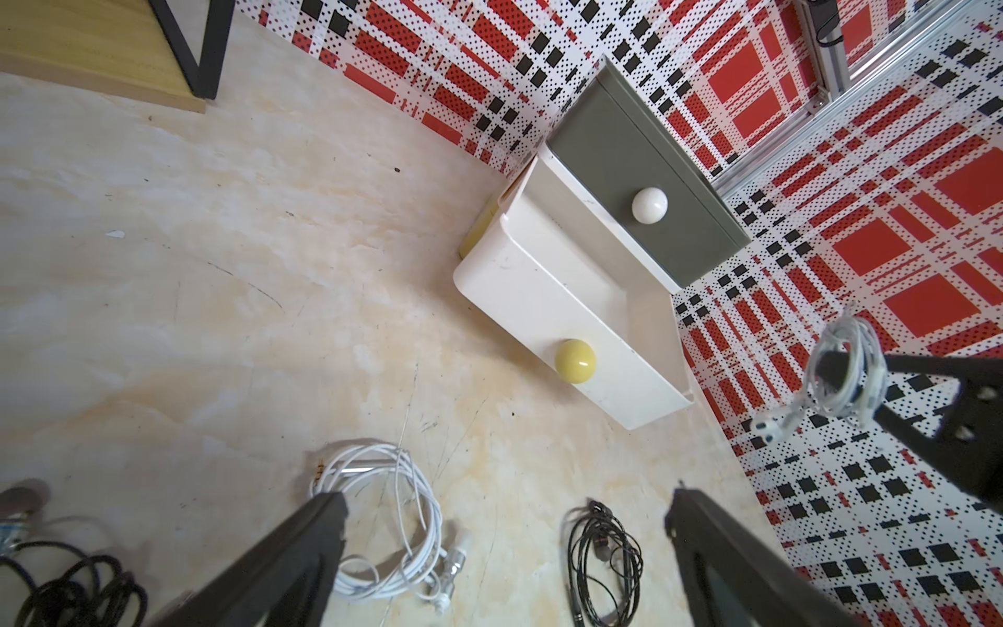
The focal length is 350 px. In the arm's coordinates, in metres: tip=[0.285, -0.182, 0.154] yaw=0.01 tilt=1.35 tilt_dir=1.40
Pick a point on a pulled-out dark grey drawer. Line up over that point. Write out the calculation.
Pulled-out dark grey drawer: at (611, 142)
Spot straight below the gripper: (322, 597)
Offset right in the image ≈ 0.071 m
Offset up in the image ≈ 0.269 m
Image right, in the arm's axes = (cos(yaw), sin(yaw)) = (cos(0.01), sin(0.01)) = (1.000, 0.010)
Image up, in the arm's axes = (-sin(yaw), cos(yaw)) = (-0.010, 1.000)
Move = offset right × image right + offset up × image up = 0.071 × (1.000, 0.010) + 0.269 × (-0.010, 1.000) = (0.068, 0.270) m
Target = tip + move = (0.285, -0.182) + (0.068, 0.270) = (0.353, 0.088) m
Distance to move = √(0.068² + 0.270²) = 0.278 m
Lined up before the move (within 0.02 m)? 0.278 ≥ 0.02, so no
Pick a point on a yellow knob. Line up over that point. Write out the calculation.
Yellow knob: at (576, 356)
Spot straight below the gripper: (322, 597)
Offset right in the image ≈ 0.087 m
Offset up in the image ≈ 0.117 m
Image right, in the arm's axes = (cos(yaw), sin(yaw)) = (cos(0.01), sin(0.01)) = (1.000, 0.010)
Image up, in the arm's axes = (-sin(yaw), cos(yaw)) = (-0.010, 1.000)
Move = offset right × image right + offset up × image up = 0.087 × (1.000, 0.010) + 0.117 × (-0.010, 1.000) = (0.086, 0.118) m
Target = tip + move = (0.285, -0.182) + (0.086, 0.118) = (0.371, -0.064) m
Distance to move = √(0.086² + 0.118²) = 0.146 m
Lined up before the move (within 0.02 m)? 0.146 ≥ 0.02, so no
